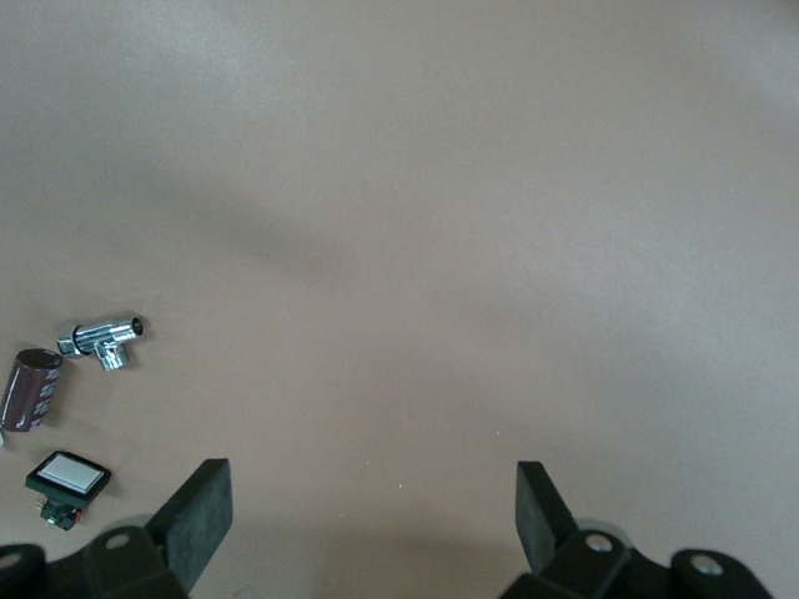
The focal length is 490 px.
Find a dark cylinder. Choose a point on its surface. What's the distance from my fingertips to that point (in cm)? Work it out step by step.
Where the fingertips would meet: at (373, 487), depth ~ 16.4 cm
Dark cylinder: at (38, 367), depth ~ 37.0 cm
Ahead = object depth - fingertip depth = 37.0 - 16.4 = 20.6 cm
Right of the fingertips ~ -27.2 cm
Down from the fingertips ~ -1.4 cm
Straight-line distance = sqrt(ahead**2 + right**2 + down**2) = sqrt(20.6**2 + (-27.2)**2 + (-1.4)**2) = 34.1 cm
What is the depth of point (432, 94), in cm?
34.1
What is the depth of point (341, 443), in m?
0.406
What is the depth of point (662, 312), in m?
0.378
